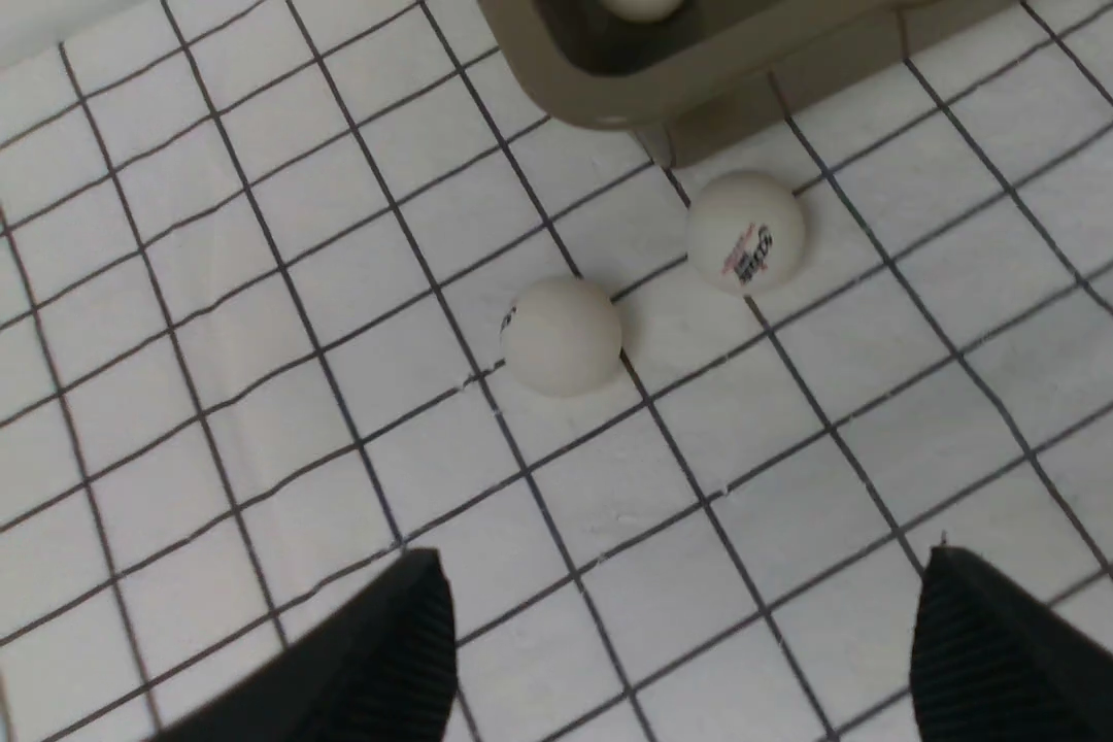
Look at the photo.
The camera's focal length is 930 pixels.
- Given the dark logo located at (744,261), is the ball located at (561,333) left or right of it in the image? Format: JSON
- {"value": "left"}
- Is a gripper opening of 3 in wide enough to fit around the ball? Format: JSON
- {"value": true}
